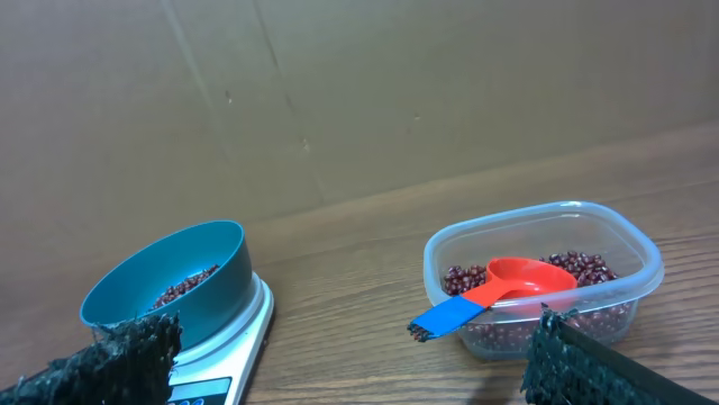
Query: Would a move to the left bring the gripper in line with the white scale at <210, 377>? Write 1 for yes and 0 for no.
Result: 1
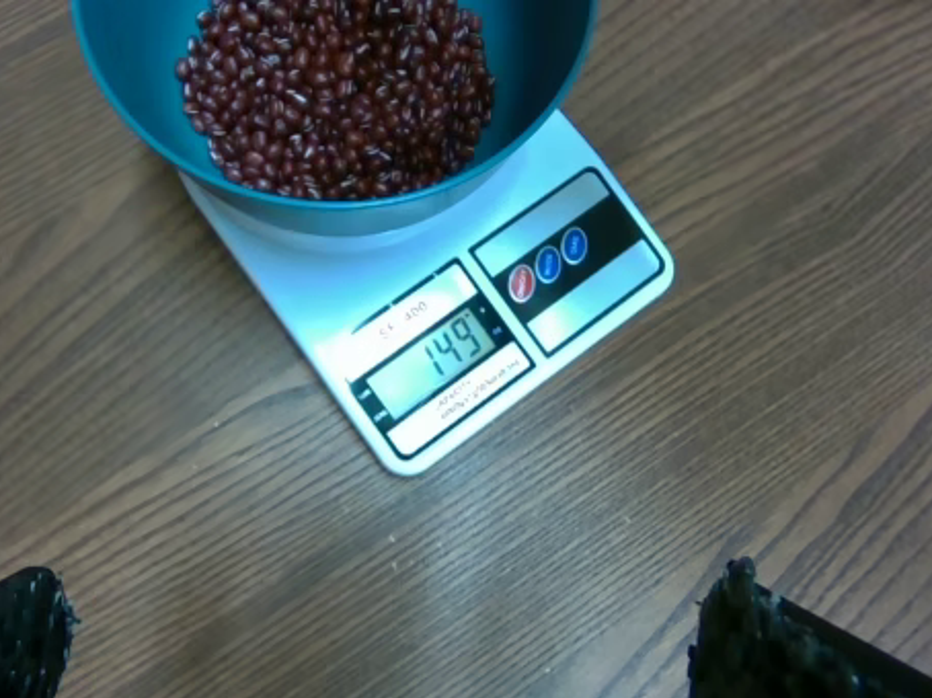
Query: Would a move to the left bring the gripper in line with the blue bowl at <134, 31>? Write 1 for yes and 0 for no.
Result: 1
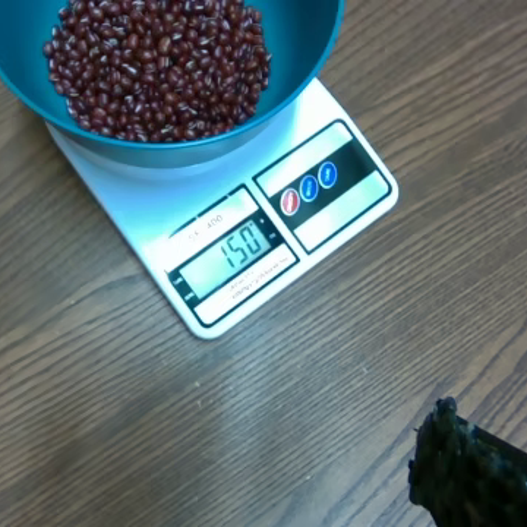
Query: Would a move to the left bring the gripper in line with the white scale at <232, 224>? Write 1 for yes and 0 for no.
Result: 0
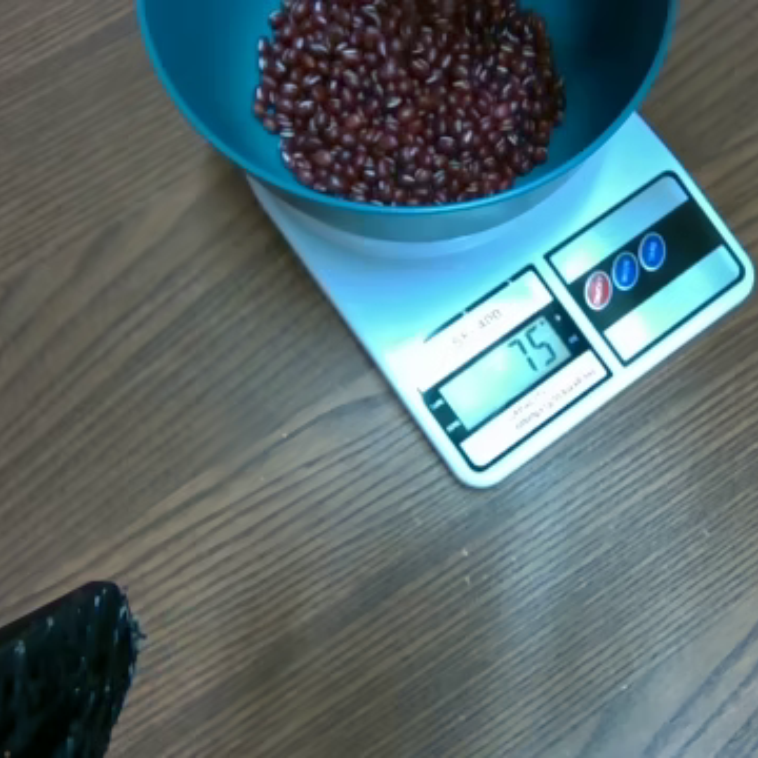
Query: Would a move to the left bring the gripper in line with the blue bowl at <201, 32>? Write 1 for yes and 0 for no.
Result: 1
